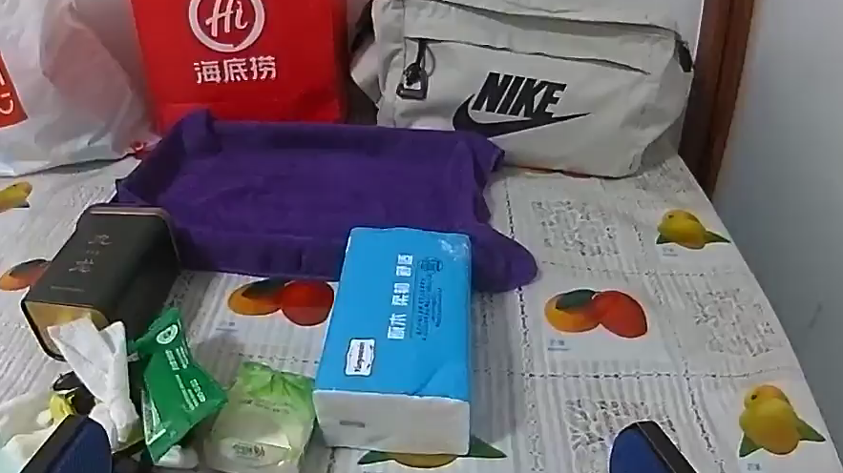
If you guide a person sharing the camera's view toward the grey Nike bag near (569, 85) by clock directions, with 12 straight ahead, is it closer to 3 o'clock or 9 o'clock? 3 o'clock
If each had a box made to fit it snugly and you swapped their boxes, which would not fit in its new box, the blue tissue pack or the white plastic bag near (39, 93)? The white plastic bag
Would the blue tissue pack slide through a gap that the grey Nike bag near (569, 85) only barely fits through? Yes
